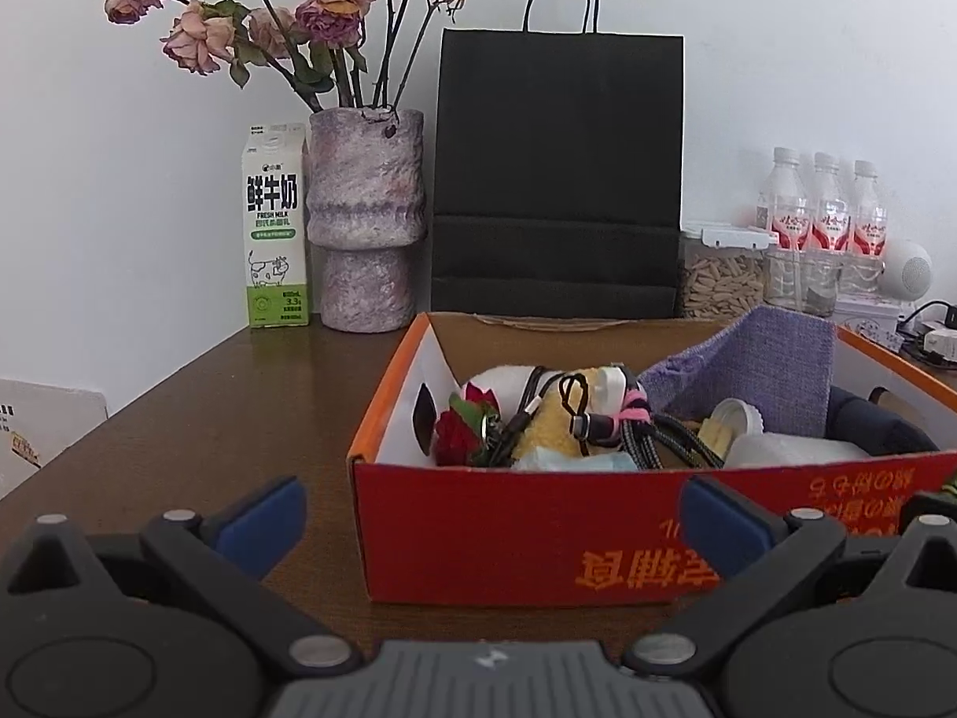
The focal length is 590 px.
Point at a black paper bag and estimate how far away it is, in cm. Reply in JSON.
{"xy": [557, 185], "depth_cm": 58.4}
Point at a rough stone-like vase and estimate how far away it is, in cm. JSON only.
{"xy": [365, 182], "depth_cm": 58.1}
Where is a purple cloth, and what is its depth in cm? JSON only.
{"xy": [775, 356], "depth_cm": 33.2}
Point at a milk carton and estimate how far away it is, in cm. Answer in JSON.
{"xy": [273, 150], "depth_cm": 60.6}
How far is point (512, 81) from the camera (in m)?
0.565
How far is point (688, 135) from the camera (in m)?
0.664
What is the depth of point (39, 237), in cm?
74.8
